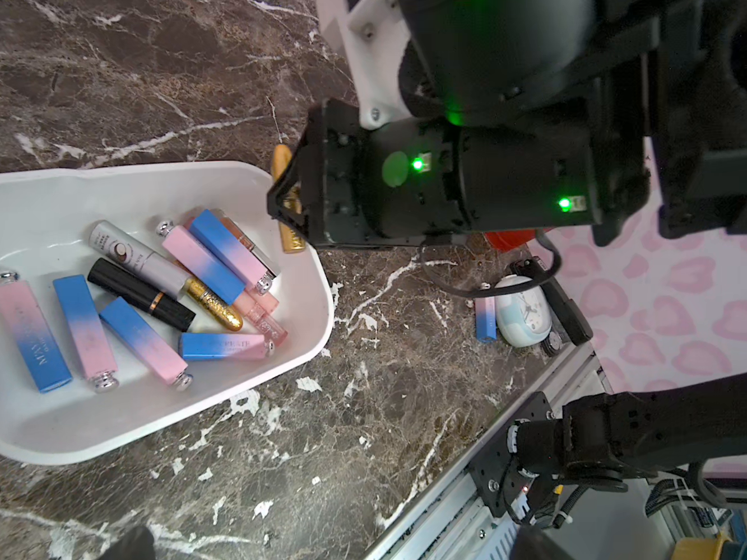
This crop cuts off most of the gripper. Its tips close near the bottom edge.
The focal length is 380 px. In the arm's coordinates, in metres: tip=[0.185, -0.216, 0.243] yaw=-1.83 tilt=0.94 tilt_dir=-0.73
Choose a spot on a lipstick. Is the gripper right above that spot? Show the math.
Lipstick: at (108, 275)
Going straight down, the gripper lands at: (166, 495)
Gap right in the picture ≈ -0.064 m
Gap up in the picture ≈ 0.145 m
Picture right, in the arm's axes = (cos(yaw), sin(yaw)) = (cos(-1.83), sin(-1.83)) = (-0.256, -0.967)
Picture up, in the arm's axes = (-sin(yaw), cos(yaw)) = (0.967, -0.256)
Move = gap right × picture right + gap up × picture up = -0.064 × (-0.256, -0.967) + 0.145 × (0.967, -0.256) = (0.157, 0.025) m
Target = tip + move = (0.185, -0.216) + (0.157, 0.025) = (0.342, -0.191) m
Length of the move = √(0.157² + 0.025²) = 0.159 m
Lined up (within 0.02 m)? 0.159 ≥ 0.02, so no
